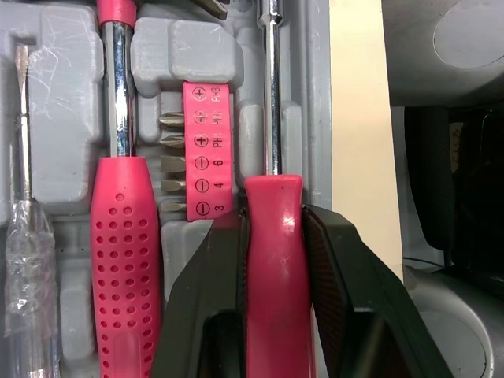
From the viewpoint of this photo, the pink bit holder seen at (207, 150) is 11cm away.
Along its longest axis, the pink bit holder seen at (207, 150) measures 5cm.
